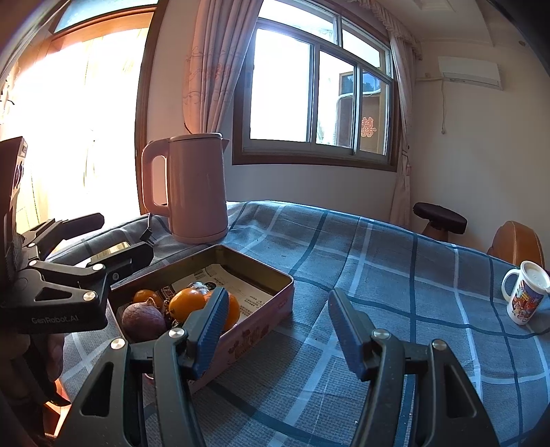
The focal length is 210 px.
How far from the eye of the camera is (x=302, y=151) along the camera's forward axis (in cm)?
141.4

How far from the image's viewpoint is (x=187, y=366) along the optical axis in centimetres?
6.2

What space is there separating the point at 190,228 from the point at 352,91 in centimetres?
187.4

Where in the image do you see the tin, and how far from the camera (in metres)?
[268,309], 0.216 metres

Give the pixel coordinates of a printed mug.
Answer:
[524, 297]

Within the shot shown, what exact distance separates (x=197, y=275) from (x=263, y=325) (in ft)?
0.492

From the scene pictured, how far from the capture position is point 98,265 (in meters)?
0.090

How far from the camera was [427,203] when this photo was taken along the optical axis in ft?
5.929

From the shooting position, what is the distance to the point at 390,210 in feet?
7.303

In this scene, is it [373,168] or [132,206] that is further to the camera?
[373,168]

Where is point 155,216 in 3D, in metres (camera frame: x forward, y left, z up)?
(0.490, 0.323, 0.055)

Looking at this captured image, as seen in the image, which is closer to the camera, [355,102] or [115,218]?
[115,218]

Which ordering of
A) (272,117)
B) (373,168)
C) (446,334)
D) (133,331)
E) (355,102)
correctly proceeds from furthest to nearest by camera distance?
(373,168)
(355,102)
(272,117)
(446,334)
(133,331)

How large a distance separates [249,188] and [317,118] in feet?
2.468

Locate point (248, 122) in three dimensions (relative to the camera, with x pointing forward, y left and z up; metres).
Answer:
(1.109, 0.171, 0.674)

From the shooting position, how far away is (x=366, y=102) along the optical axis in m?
1.629

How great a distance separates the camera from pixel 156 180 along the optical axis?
0.966 m

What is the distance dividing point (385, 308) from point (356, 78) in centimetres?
198.9

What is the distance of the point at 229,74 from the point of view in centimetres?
80.6
